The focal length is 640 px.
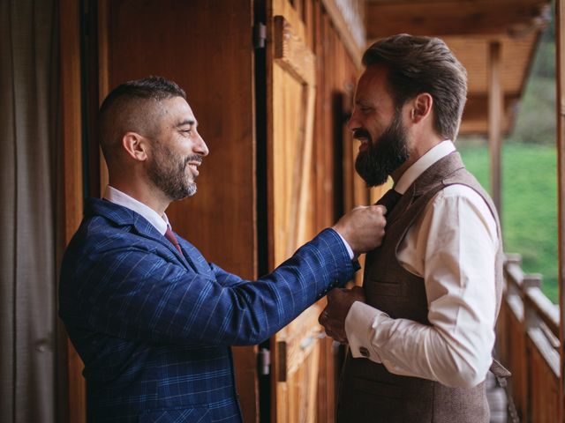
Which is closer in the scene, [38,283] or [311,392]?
[38,283]

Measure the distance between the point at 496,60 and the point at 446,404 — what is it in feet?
19.4

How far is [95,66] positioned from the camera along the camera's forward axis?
8.17ft

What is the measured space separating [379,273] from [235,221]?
916 millimetres

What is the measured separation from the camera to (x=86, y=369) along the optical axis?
1.73 metres

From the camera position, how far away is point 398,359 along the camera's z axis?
4.92 feet

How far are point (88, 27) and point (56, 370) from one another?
130 cm

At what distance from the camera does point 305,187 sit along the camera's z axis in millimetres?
2979

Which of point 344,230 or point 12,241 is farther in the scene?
point 12,241

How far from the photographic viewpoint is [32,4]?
2324 millimetres

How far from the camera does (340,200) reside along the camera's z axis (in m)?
4.50

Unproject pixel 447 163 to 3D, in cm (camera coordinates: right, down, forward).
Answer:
(43, -13, 168)

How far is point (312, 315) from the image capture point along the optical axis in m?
3.29

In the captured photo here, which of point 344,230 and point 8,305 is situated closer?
point 344,230

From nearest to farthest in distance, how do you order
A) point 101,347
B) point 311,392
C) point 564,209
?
point 101,347 → point 564,209 → point 311,392

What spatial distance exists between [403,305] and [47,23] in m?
1.66

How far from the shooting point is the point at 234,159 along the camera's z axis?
8.03ft

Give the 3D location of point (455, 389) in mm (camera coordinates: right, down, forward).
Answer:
(438, 451, 1614)

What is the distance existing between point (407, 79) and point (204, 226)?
1.08 metres

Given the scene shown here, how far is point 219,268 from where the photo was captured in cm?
222

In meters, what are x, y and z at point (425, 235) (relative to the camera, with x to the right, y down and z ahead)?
(0.34, 0.06, 1.53)

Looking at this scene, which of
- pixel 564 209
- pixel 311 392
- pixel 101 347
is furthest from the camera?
pixel 311 392

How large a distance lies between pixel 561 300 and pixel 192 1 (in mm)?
1738
